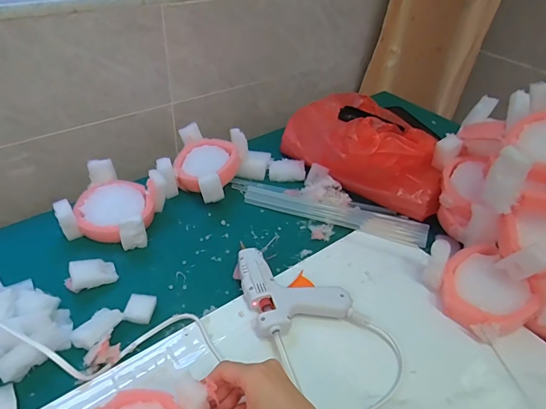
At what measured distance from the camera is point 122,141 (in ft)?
2.268

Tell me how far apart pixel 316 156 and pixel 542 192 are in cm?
29.3

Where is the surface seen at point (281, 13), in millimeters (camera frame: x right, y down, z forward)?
(18, -384, 762)

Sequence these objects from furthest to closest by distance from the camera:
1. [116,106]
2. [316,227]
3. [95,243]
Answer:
1. [116,106]
2. [316,227]
3. [95,243]

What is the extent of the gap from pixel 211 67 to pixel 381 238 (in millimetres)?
448

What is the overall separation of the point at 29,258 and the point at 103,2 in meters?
0.375

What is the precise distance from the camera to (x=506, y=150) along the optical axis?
0.388 m

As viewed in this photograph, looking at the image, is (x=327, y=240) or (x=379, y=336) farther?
(x=327, y=240)

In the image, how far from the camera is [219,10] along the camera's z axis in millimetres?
658

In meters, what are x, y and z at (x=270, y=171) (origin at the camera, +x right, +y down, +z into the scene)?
(-0.004, -0.055, 0.633)

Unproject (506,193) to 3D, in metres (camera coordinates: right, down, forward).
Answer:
(0.251, -0.012, 0.409)

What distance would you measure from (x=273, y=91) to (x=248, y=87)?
80 millimetres

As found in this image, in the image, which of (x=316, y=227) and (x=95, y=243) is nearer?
(x=95, y=243)

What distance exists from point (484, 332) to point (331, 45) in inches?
28.14

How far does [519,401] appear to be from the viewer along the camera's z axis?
378mm

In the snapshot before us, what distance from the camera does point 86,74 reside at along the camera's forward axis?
59.2 cm

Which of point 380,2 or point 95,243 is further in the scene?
point 380,2

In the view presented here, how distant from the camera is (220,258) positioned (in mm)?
498

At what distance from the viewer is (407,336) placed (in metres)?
0.422

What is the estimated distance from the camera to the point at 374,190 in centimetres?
57.2

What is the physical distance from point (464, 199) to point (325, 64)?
556 mm

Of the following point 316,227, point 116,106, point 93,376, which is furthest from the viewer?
point 116,106

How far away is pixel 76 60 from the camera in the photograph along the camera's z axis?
22.49 inches
